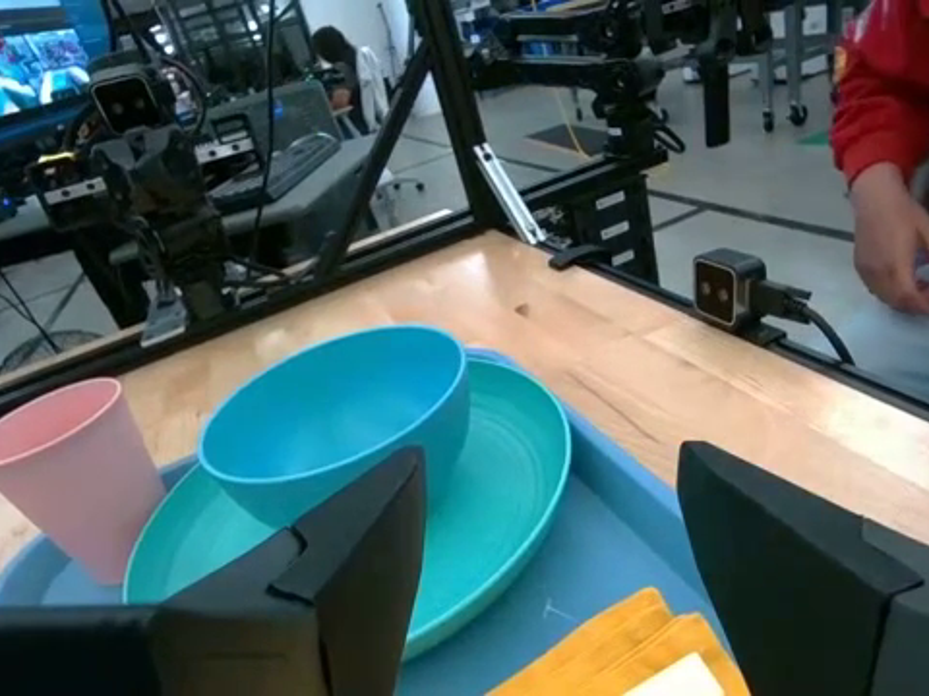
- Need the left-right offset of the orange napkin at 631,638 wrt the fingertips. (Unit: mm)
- Right: 44 millimeters.
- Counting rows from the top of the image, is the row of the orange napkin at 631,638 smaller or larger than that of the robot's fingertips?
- Larger.
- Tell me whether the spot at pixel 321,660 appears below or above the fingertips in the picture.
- Below.
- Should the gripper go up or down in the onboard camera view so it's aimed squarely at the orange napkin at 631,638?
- Down.
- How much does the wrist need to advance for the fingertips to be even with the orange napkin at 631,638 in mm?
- 91 millimeters.
